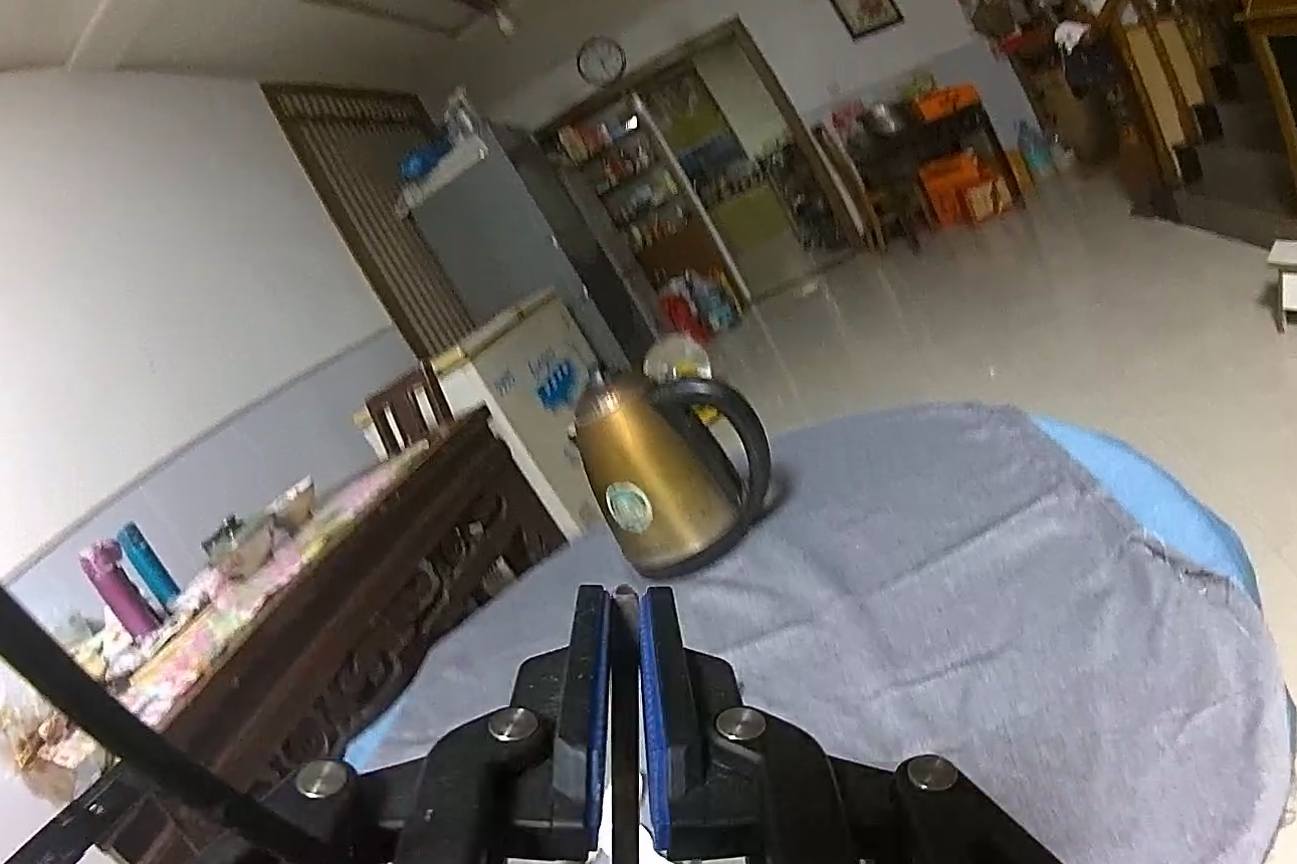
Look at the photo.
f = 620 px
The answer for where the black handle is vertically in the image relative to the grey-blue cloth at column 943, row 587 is up.
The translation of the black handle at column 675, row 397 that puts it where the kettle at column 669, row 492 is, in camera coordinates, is 0.5 centimeters to the left, 9.6 centimeters down and 0.9 centimeters forward.
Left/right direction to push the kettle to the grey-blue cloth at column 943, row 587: right.
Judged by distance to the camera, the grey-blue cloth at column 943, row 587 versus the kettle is closer.
